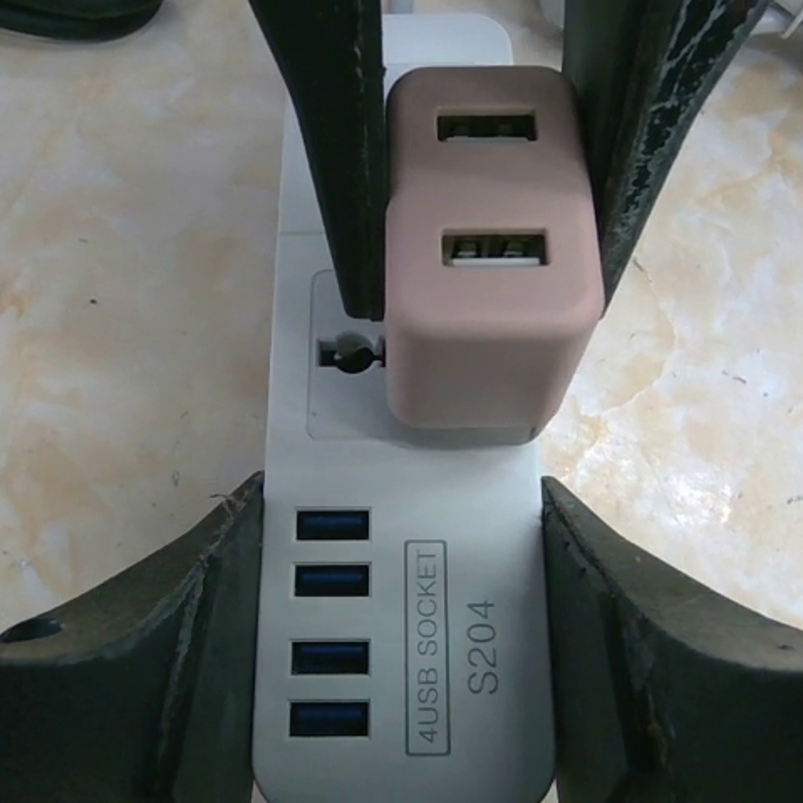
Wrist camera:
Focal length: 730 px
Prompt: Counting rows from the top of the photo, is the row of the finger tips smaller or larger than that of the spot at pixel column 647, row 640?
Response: Smaller

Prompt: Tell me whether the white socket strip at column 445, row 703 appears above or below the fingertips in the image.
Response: Below

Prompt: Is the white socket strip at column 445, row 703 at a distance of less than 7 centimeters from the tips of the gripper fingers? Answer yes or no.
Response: Yes

